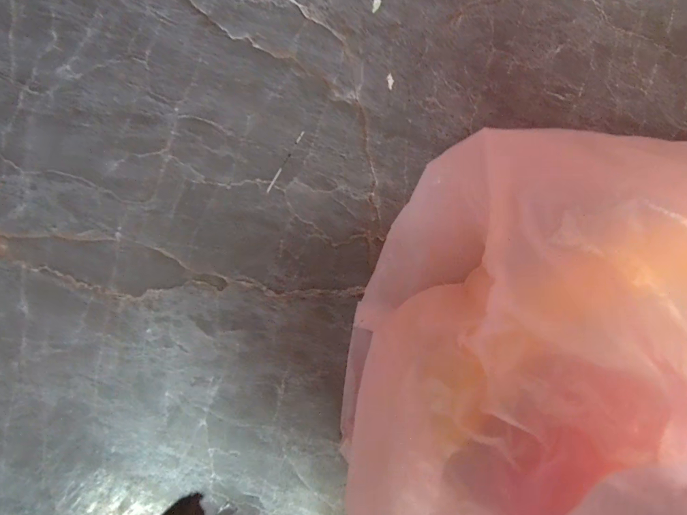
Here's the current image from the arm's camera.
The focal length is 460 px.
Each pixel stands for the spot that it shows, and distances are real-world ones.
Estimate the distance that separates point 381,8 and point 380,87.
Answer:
~3.0 centimeters
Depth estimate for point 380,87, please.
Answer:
~18.0 centimeters
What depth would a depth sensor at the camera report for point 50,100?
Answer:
~17.3 centimeters
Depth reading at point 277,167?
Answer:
~17.5 centimeters
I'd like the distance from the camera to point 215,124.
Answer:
~17.5 centimeters
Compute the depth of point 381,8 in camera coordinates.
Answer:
~18.2 centimeters
